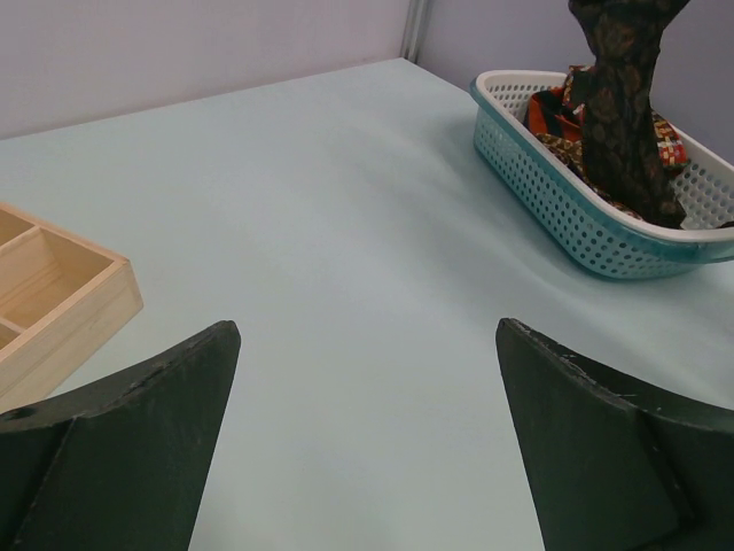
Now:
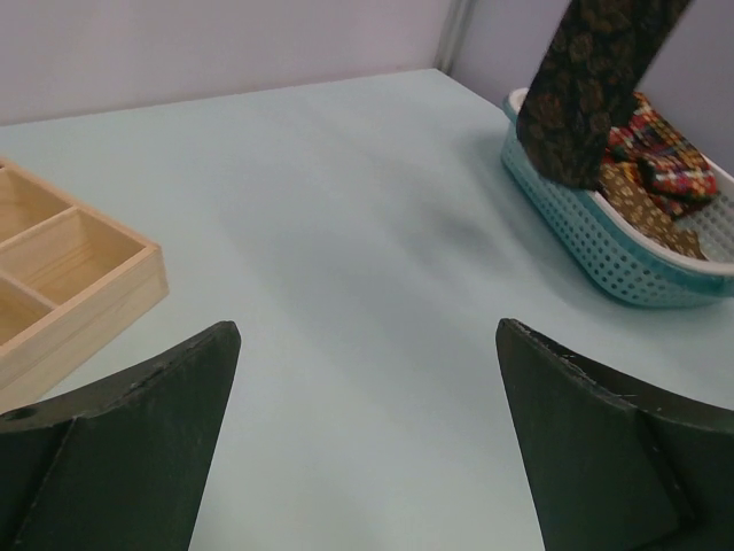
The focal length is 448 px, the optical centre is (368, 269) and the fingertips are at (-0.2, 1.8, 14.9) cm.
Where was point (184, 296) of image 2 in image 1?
[160, 308]
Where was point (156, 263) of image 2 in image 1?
[127, 277]
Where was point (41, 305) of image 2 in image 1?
[9, 331]
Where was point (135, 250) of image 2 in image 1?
[104, 266]
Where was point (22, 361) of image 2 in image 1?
out of view
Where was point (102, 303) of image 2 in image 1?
[72, 323]
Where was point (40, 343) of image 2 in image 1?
[10, 369]
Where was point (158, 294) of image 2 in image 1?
[133, 308]
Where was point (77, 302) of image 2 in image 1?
[46, 323]
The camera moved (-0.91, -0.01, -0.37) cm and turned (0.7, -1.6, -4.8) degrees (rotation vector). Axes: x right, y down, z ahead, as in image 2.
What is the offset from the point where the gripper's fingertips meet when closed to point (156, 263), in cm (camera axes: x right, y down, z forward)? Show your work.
In image 1: (127, 277)
Lens distortion: small, but there's too little parallax to triangulate reliably
Depth ≈ 33.9 cm
Right of the camera ≈ -16.2 cm
Down from the camera ≈ -0.4 cm
From the fingertips = (right, down, depth) − fingertips = (-16.2, -0.4, 33.9) − (-0.2, 1.8, 14.9) = (-16.0, -2.2, 19.0) cm
Between the fingers? no
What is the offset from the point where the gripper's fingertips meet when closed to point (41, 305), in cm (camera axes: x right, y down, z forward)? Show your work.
In image 1: (9, 331)
Lens distortion: small, but there's too little parallax to triangulate reliably
Depth ≈ 28.7 cm
Right of the camera ≈ -21.2 cm
Down from the camera ≈ 2.4 cm
From the fingertips = (right, down, depth) − fingertips = (-21.2, 2.4, 28.7) − (-0.2, 1.8, 14.9) = (-21.0, 0.6, 13.8) cm
Between the fingers? no
